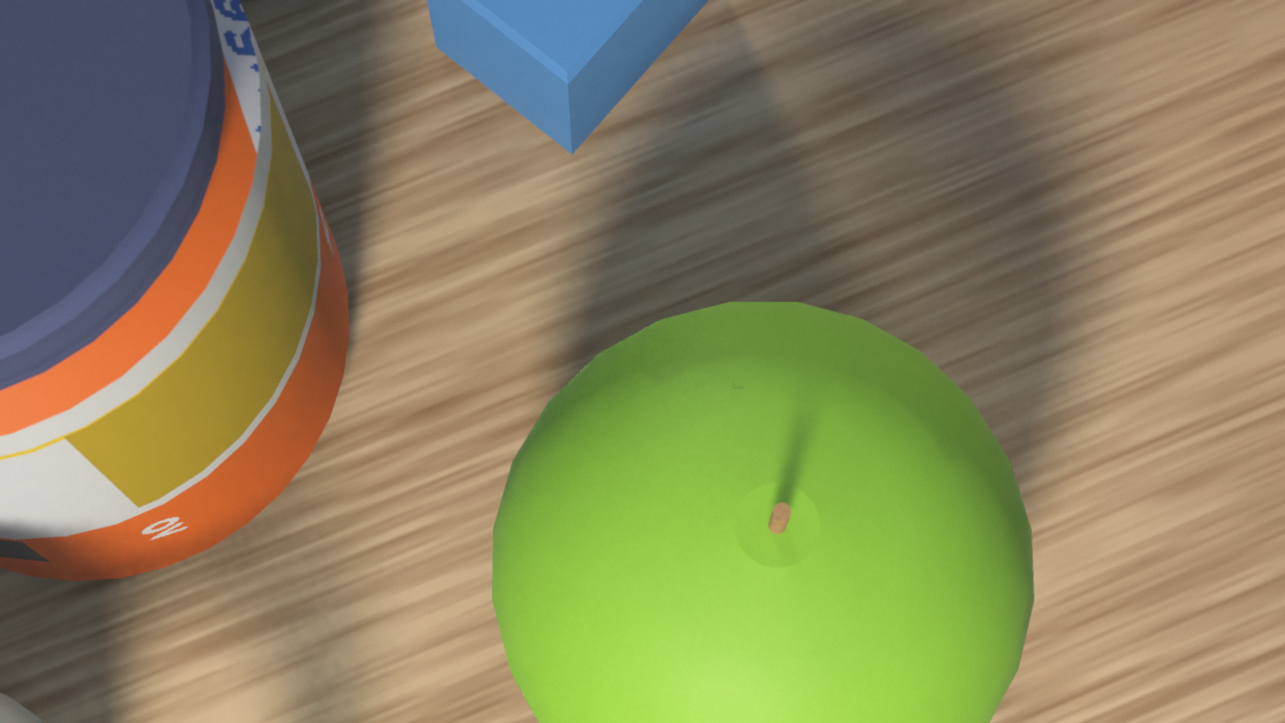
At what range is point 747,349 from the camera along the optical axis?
0.34 m

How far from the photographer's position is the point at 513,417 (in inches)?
16.22

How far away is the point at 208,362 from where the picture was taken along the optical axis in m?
0.32

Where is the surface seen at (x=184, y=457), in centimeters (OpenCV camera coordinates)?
(-6.7, 1.4, 34.6)

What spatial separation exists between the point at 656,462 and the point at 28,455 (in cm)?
8.6

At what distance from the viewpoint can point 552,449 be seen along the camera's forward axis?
349mm

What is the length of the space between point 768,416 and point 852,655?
0.04 m

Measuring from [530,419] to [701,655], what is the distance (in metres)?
0.09

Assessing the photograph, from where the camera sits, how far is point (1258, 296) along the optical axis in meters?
0.42

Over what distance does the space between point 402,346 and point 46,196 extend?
0.14 meters

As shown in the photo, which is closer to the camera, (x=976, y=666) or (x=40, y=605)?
(x=976, y=666)

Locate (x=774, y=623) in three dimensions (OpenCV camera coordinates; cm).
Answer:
(1.8, 3.6, 32.8)

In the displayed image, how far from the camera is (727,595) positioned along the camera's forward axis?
329 mm

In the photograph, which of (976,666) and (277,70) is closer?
(976,666)

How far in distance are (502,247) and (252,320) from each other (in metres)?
0.10

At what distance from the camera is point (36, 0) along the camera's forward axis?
291 mm

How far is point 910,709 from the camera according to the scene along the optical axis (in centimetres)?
33.5

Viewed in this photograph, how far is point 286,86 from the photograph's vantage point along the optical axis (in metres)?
0.43

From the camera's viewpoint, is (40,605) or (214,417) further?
(40,605)

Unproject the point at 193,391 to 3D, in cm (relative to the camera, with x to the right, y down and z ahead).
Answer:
(-6.2, 0.4, 32.6)
